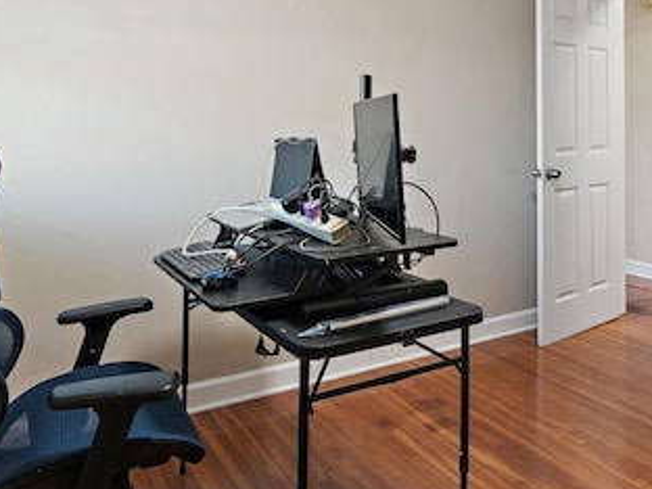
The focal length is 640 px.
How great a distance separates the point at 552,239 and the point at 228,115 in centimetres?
189

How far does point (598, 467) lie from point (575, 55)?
7.42 ft

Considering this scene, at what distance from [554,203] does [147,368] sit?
2.43 m

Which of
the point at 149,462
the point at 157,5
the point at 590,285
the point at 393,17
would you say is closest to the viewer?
the point at 149,462

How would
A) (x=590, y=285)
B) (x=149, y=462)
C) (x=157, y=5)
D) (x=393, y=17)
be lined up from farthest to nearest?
(x=590, y=285) > (x=393, y=17) > (x=157, y=5) > (x=149, y=462)

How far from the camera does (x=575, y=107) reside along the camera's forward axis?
355 centimetres

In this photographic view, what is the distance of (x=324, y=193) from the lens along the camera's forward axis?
2.06 m

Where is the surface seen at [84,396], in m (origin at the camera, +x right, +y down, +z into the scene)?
(-0.49, 0.30, 1.42)

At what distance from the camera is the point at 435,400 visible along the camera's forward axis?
118 inches

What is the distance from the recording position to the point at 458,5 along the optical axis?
336 cm

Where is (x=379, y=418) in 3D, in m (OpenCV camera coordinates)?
(0.24, 0.73, 2.83)

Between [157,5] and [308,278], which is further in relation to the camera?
[157,5]

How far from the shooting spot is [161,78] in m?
2.70

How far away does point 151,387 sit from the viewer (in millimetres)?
1447

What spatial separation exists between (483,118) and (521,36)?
567mm

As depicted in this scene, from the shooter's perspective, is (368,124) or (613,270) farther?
(613,270)

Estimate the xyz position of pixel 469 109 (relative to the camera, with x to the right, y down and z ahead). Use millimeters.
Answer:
(808, -758, 3481)

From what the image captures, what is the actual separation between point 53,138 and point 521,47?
100 inches

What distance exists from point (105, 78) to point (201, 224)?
70cm

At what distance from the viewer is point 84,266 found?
2.68 meters

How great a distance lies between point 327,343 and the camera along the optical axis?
1541mm

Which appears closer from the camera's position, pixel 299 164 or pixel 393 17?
pixel 299 164

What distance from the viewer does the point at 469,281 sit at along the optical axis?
3.62m
